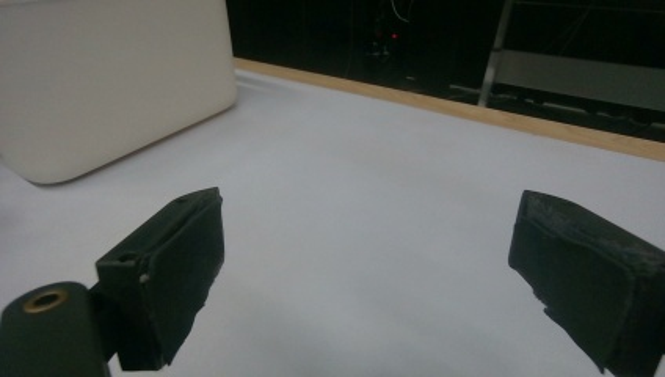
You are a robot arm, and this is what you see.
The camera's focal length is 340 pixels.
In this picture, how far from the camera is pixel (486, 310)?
Roughly 8.2 inches

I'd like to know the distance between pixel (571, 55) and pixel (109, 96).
Roughly 71.0 inches

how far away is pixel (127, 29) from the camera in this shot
Roughly 11.5 inches

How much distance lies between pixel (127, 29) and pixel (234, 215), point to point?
Roughly 7.4 inches

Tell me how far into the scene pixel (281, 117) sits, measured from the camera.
Roughly 16.7 inches

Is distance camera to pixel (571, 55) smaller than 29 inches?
No

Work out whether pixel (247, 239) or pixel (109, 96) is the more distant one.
Pixel (109, 96)

